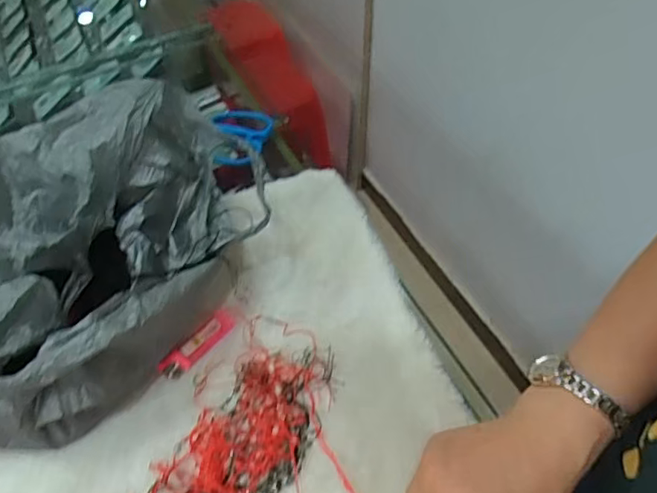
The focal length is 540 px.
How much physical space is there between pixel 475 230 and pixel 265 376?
1.027 metres

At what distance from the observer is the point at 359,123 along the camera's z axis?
66.72 inches

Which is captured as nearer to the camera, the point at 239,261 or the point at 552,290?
the point at 239,261

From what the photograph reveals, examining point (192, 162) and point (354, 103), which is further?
point (354, 103)

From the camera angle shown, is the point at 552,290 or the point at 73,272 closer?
the point at 73,272

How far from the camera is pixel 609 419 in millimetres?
336

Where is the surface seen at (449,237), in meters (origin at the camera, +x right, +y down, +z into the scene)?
(0.323, -0.023, 1.494)

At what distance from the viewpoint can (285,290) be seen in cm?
53.1

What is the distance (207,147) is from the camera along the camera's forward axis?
0.512 metres

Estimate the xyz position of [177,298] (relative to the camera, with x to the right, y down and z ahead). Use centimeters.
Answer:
(-11.6, 4.0, 41.1)

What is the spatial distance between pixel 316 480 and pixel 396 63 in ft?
3.589

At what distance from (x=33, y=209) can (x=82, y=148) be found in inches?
2.96

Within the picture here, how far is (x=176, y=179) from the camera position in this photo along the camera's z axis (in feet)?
1.723

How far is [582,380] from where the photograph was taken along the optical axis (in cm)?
34.9

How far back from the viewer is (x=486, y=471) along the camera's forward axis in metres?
0.341

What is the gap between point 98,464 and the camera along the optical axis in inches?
16.71

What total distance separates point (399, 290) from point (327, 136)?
124.4 cm

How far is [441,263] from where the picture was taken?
1556 mm

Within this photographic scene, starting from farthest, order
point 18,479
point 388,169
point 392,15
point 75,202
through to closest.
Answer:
point 388,169
point 392,15
point 75,202
point 18,479

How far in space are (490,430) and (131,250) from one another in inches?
13.05

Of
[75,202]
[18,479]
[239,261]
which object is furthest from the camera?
[239,261]

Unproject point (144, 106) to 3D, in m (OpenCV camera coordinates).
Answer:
(-0.160, -0.122, 0.464)

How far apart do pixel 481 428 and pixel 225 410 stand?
20.4cm
